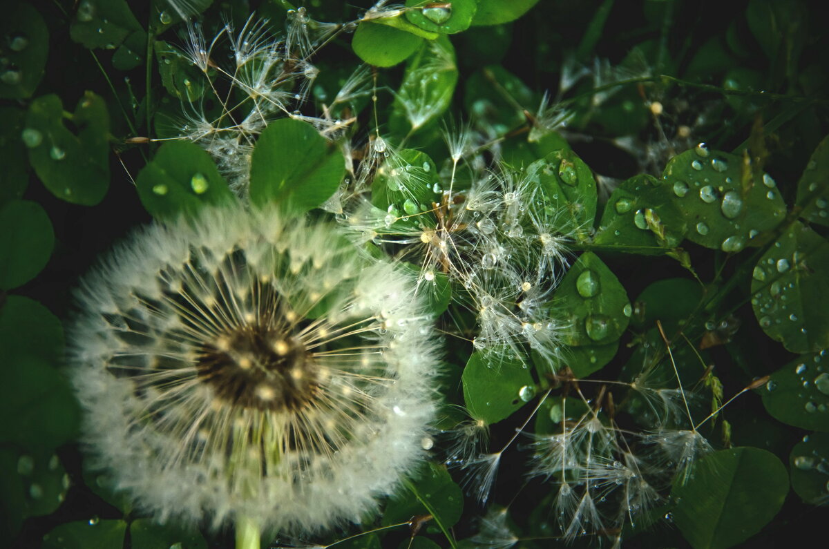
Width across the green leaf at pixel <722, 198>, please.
1.6 cm
